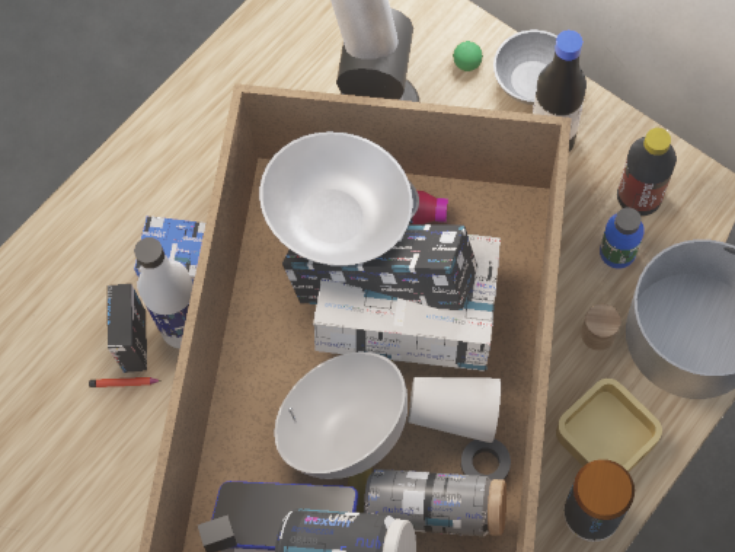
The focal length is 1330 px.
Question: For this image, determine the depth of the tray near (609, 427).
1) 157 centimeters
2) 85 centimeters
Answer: 1)

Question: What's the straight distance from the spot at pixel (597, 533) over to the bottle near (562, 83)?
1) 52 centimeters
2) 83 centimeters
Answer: 1)

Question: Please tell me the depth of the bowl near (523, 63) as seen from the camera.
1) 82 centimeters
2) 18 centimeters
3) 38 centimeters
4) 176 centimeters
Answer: 4)

